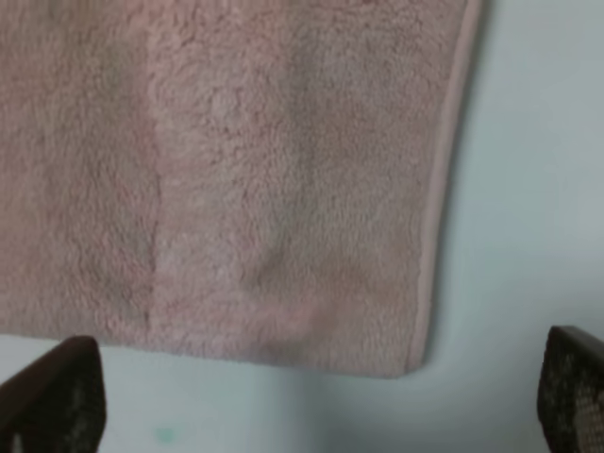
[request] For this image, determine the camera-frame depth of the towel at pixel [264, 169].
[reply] ~193 millimeters.
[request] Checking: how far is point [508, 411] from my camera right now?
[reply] ~254 millimeters.
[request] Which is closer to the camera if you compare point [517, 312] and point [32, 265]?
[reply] Point [32, 265].
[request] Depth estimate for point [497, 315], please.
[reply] ~244 millimeters.
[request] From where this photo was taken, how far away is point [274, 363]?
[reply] ~219 millimeters.
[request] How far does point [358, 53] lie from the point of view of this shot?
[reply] ~186 millimeters.
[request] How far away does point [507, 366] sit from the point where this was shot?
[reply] ~249 millimeters.
